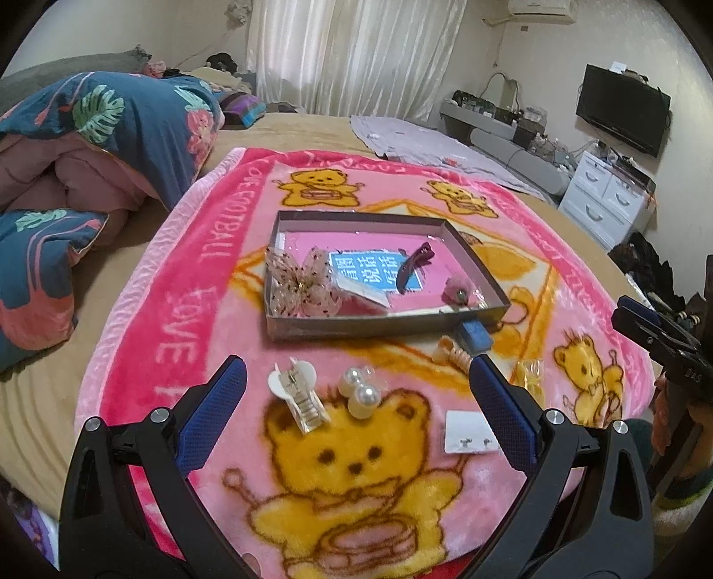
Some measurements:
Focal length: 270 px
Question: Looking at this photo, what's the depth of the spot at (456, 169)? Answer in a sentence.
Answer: The spot at (456, 169) sits 916 mm from the camera.

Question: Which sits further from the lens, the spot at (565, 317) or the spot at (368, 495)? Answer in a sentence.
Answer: Of the spot at (368, 495) and the spot at (565, 317), the one with the larger depth is the spot at (565, 317).

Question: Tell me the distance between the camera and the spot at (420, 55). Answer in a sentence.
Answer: Looking through the camera, the spot at (420, 55) is about 2025 mm away.

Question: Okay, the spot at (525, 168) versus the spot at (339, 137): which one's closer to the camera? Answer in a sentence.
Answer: When the spot at (525, 168) and the spot at (339, 137) are compared by distance to the camera, the closer is the spot at (339, 137).

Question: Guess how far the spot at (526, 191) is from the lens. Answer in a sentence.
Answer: The spot at (526, 191) appears at a camera distance of 948 mm.

